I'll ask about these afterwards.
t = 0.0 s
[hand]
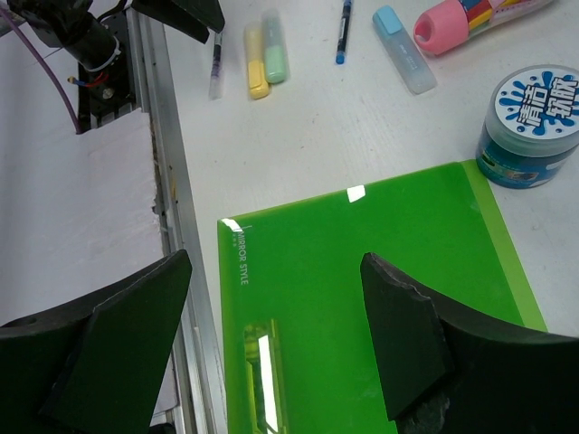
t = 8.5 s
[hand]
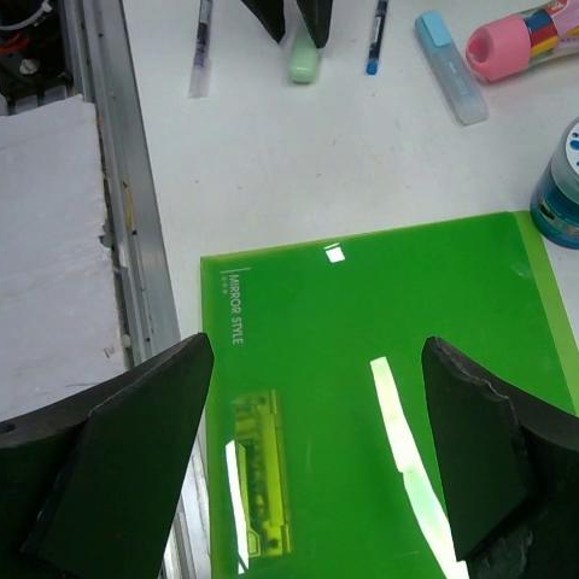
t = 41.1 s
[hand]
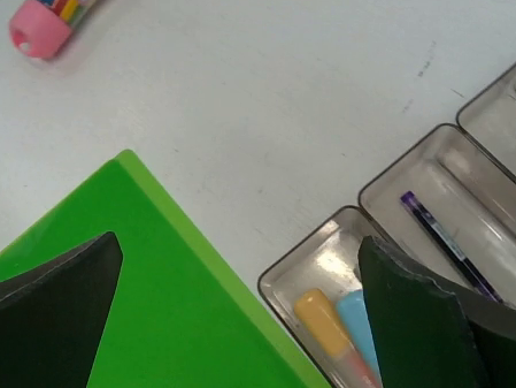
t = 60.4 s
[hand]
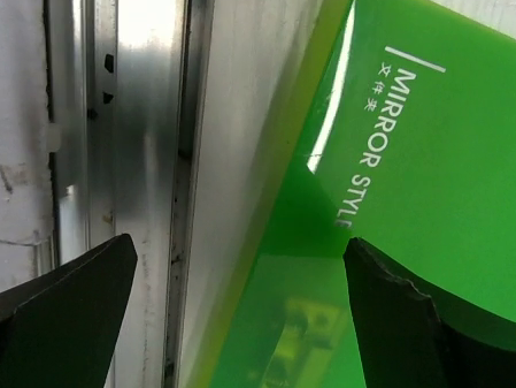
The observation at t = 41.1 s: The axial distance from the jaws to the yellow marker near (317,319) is four centimetres.
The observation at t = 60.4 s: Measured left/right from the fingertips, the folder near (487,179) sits nine centimetres to the right.
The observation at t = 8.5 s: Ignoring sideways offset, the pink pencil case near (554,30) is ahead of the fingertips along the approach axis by thirty centimetres.
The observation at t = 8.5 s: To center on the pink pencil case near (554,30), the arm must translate right.
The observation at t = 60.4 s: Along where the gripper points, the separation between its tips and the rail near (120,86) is three centimetres.
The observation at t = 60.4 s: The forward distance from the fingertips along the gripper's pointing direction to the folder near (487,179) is two centimetres.
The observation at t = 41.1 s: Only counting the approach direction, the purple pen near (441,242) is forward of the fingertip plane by nine centimetres.
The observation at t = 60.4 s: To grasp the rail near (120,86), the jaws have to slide left.
